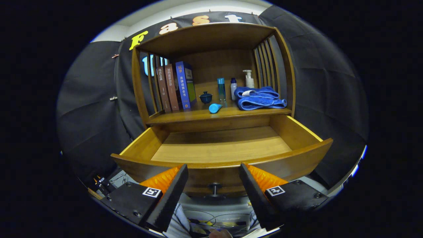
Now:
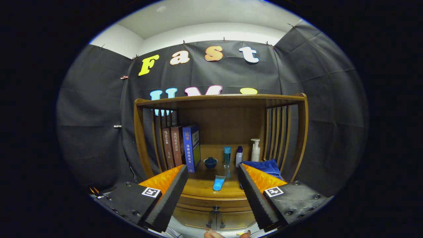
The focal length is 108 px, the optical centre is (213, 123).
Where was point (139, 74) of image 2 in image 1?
[130, 48]
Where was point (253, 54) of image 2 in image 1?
[239, 19]
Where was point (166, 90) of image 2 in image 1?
hidden
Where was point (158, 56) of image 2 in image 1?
[147, 31]
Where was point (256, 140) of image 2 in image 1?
[248, 71]
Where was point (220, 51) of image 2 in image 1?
[207, 18]
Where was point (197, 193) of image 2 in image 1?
[192, 117]
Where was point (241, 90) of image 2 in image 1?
hidden
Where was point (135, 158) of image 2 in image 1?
[135, 125]
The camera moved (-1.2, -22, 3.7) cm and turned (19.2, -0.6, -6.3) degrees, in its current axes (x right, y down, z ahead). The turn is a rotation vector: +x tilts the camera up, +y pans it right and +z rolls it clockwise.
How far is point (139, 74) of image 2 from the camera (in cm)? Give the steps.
Match in image 1: (130, 48)
Lens distortion: too large to triangulate
Estimated depth ≈ 103.1 cm
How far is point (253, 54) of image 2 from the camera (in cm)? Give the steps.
Match in image 1: (239, 19)
Lens distortion: too large to triangulate
Estimated depth ≈ 95.9 cm
